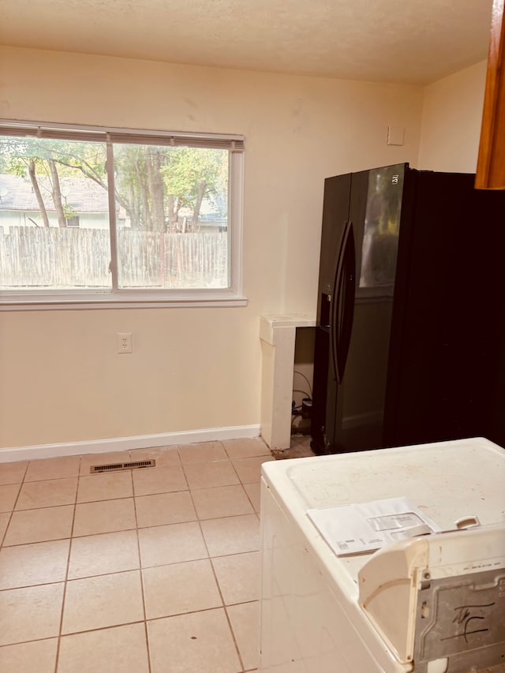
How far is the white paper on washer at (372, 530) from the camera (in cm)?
103.3
